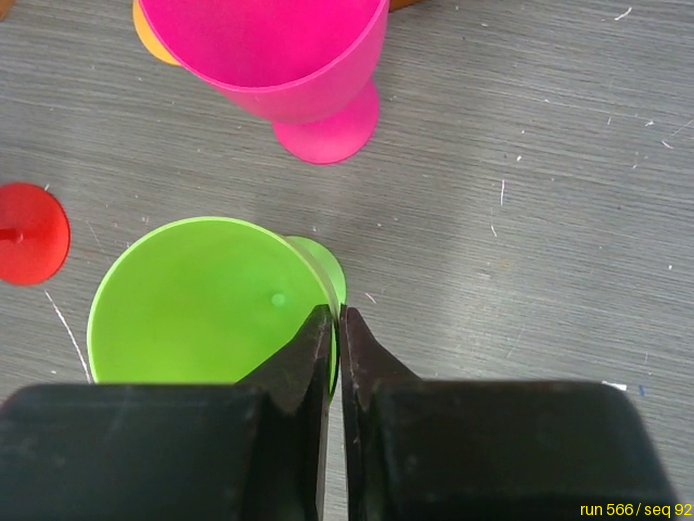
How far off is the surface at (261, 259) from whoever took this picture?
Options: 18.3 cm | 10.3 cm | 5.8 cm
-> 18.3 cm
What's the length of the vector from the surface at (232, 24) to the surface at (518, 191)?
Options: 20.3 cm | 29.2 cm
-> 20.3 cm
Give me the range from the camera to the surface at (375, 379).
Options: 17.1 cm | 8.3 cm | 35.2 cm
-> 8.3 cm
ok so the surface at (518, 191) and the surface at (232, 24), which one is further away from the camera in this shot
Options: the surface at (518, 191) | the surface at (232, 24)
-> the surface at (518, 191)
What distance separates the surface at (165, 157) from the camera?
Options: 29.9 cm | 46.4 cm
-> 29.9 cm
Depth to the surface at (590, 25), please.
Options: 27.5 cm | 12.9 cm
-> 27.5 cm
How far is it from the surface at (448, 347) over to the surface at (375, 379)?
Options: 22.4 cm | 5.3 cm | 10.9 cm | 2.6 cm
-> 22.4 cm
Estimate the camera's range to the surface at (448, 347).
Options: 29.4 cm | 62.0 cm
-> 29.4 cm
